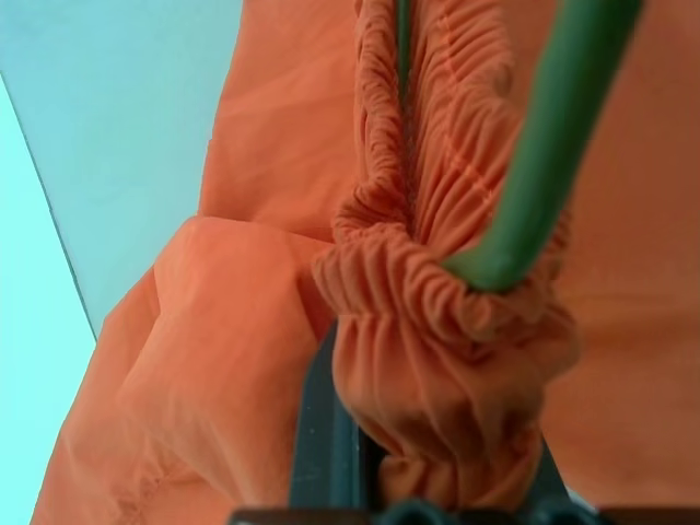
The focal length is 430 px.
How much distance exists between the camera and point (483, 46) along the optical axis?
75mm

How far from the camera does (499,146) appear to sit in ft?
0.225

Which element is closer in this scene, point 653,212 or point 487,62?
point 487,62

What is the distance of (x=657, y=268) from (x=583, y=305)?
26mm

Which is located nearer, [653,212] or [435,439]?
[435,439]

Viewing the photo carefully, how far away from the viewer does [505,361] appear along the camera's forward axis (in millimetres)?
67

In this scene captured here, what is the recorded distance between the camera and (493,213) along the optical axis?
0.221 feet

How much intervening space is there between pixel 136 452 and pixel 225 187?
81 millimetres

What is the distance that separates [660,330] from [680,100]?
7.7 centimetres

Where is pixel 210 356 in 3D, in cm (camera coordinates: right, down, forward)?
(-2.9, 2.0, 9.0)

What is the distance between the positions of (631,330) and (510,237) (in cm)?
10.9

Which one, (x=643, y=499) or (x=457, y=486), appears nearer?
(x=457, y=486)

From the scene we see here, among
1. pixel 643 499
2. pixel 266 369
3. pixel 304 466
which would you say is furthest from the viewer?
pixel 643 499

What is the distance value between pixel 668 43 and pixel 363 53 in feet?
0.392

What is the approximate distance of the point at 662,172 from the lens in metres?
0.143

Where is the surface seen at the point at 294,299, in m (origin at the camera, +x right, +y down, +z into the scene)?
(-0.011, 0.008, 0.093)

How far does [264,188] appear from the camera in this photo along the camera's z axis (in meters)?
0.136

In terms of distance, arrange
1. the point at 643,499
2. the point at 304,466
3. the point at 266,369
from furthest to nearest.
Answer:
the point at 643,499 → the point at 266,369 → the point at 304,466

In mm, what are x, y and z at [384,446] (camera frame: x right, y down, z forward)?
(5, 28, 65)

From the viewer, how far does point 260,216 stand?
0.132 metres

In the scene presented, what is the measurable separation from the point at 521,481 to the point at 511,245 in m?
0.036

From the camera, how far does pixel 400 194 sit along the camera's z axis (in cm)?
7.6

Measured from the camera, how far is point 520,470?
65mm
